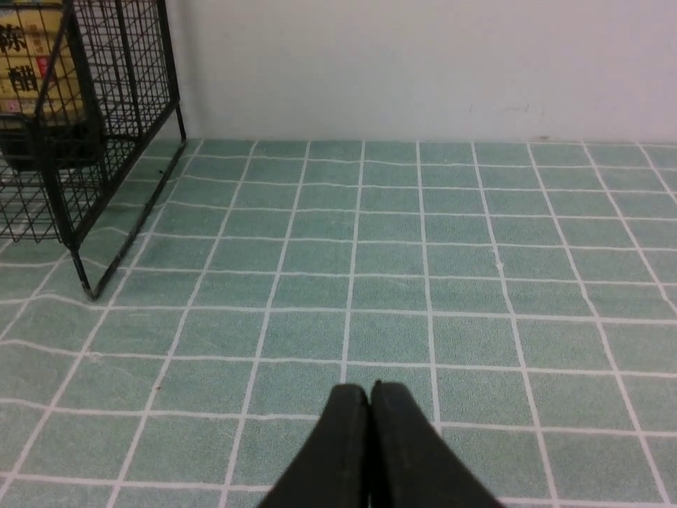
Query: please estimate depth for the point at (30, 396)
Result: About 33.5 cm.
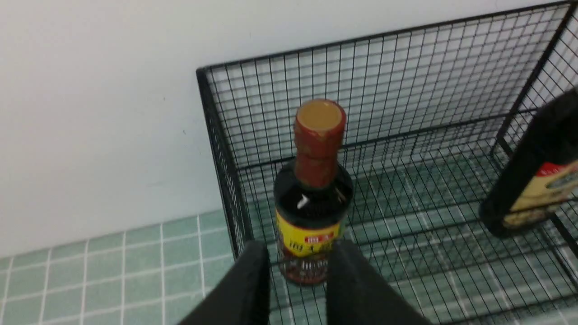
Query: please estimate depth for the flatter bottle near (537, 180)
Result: About 38.4 cm.
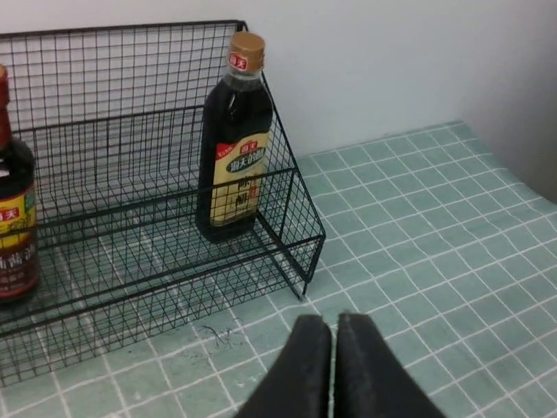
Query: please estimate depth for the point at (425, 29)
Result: About 86.1 cm.
